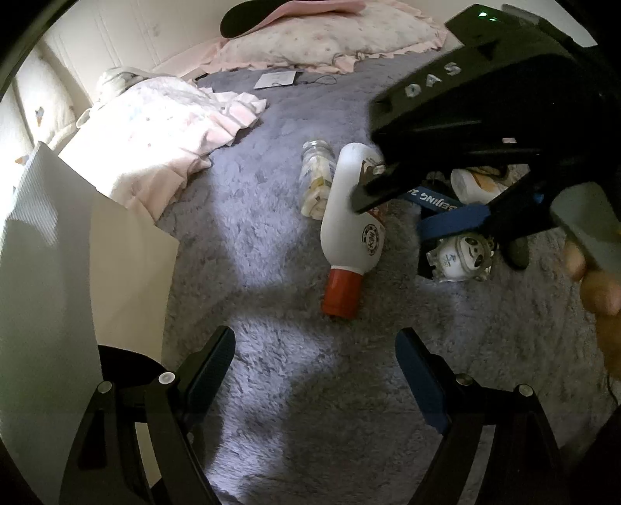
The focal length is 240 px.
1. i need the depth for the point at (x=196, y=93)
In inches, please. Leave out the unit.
9.7
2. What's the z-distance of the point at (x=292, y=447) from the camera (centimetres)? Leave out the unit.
13.0
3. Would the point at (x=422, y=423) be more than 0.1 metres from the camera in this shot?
Yes
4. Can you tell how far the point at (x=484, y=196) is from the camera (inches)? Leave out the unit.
6.7
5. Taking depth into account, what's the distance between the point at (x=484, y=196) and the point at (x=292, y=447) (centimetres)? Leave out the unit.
25.5
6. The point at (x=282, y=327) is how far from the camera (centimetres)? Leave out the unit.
16.7
